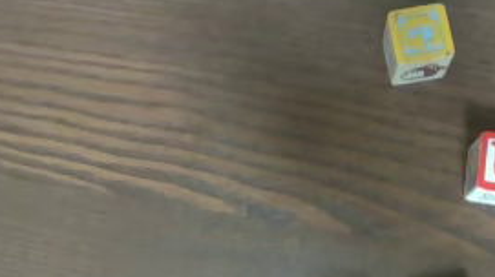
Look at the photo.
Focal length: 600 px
(1) Planning a pinch grasp: is the yellow-faced cube at column 417, row 37 narrower than the 7.6 cm finger gap? (Y/N)
Solution: Y
